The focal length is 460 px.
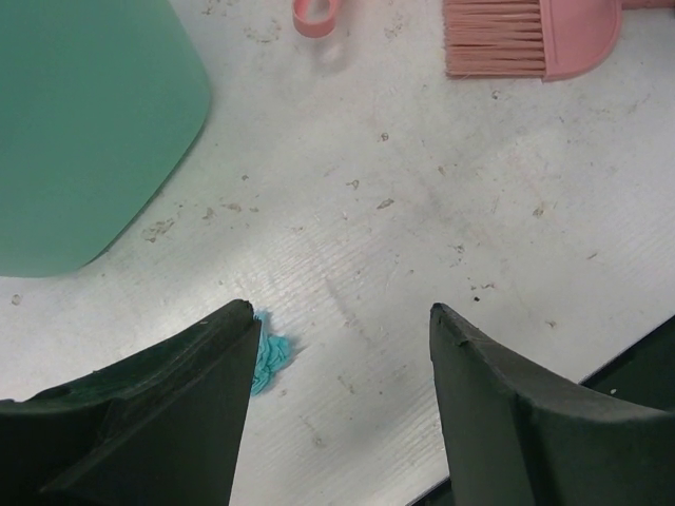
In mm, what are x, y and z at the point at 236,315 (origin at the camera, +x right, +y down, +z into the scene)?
(-28, 17, 126)

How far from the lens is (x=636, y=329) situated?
0.872 ft

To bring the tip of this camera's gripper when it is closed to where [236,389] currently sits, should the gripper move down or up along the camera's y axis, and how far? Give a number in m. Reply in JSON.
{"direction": "down", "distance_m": 0.019}

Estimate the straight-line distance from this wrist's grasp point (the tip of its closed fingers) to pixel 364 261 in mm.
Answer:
137

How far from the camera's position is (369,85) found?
302 mm

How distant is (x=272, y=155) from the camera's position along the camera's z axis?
0.984ft

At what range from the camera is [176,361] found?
9.3cm

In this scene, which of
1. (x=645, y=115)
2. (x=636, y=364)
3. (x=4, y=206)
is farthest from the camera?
(x=645, y=115)

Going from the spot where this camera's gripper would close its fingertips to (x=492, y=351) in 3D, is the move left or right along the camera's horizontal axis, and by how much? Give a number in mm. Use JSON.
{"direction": "right", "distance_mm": 32}

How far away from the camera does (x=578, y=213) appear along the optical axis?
0.915ft

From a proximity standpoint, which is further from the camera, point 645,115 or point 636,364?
point 645,115

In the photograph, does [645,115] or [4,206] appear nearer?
[4,206]

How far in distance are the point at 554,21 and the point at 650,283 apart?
181 mm

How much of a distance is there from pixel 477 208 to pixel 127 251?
0.739ft

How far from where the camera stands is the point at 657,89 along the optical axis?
28.7cm

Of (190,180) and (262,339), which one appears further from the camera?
(190,180)

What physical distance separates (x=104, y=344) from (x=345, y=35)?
0.255 m

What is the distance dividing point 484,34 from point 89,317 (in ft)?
1.039

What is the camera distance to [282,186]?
0.296 metres

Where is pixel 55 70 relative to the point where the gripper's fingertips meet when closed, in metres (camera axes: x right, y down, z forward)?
(-0.107, -0.088, 0.026)

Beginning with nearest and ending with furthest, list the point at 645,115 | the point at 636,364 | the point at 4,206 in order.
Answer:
the point at 4,206, the point at 636,364, the point at 645,115

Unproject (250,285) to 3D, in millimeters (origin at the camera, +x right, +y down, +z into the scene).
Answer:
(-54, 20, 288)

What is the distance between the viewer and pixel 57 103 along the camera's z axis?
0.185m

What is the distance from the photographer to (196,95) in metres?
0.282

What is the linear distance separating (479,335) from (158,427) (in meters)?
0.071

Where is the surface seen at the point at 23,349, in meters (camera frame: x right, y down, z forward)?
(-0.198, 0.061, 0.293)

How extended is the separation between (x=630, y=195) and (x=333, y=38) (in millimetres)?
218
